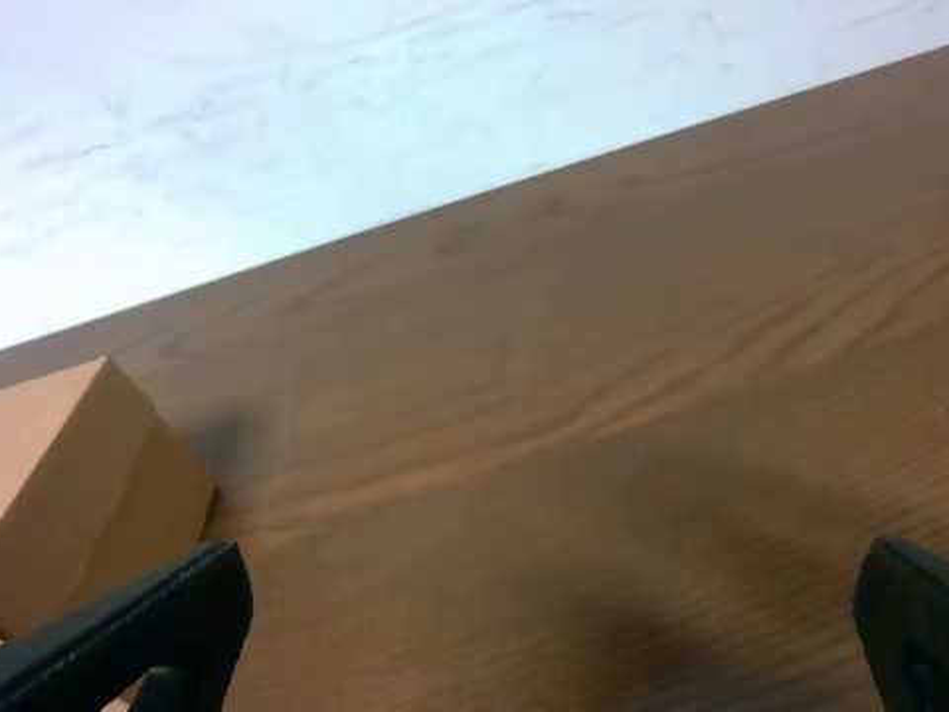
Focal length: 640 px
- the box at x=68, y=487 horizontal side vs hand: Left.
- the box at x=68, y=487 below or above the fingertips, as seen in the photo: Above.
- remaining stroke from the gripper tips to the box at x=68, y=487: 14.4 centimetres.
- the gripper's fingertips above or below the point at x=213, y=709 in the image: Above.
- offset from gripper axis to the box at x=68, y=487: Left by 20.1 centimetres and down by 9.0 centimetres.
